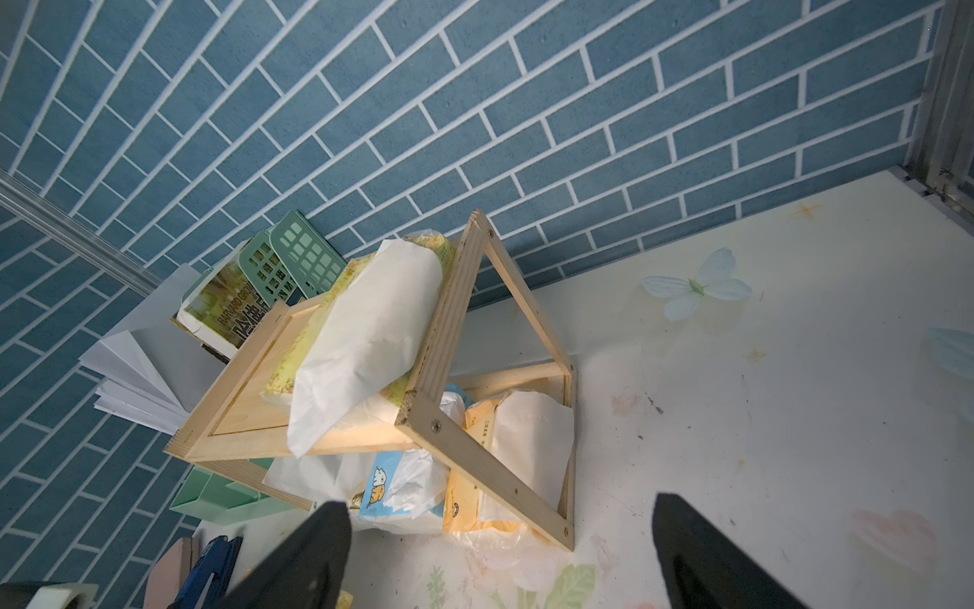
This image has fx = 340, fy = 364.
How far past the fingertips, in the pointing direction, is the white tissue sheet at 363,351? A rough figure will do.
approximately 3 inches

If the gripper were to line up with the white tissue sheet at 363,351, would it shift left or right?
left

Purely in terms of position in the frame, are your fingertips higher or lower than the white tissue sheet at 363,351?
lower

